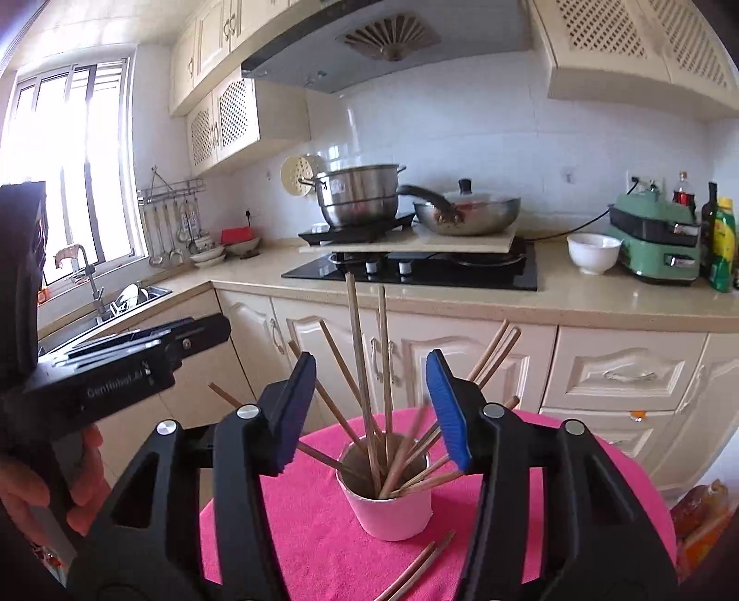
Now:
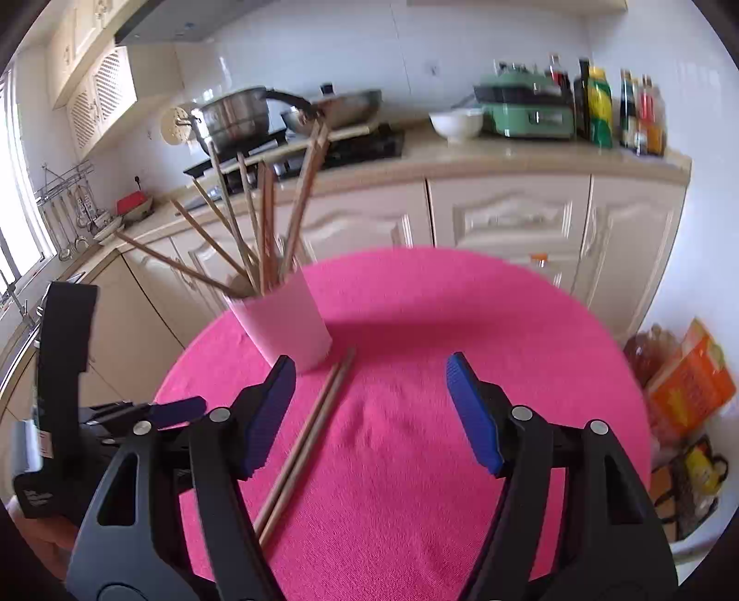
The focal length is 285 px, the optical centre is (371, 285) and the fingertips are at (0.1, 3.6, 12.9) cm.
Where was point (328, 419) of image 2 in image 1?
[407, 594]
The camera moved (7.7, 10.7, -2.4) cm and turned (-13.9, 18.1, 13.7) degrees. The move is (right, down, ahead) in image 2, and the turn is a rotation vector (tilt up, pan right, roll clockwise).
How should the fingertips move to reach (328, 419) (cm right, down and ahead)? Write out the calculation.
Same point in image 1: (407, 594)
Lens distortion: too large to triangulate
Depth by eye ≈ 23.6 cm
Right of the camera ≈ -3.9 cm
Down from the camera ≈ 12.2 cm
Offset = (right, down, depth) - fingertips = (-3.9, 12.2, 23.6) - (0.1, 3.6, 12.9) = (-4.0, 8.6, 10.7) cm
Between the fingers? no
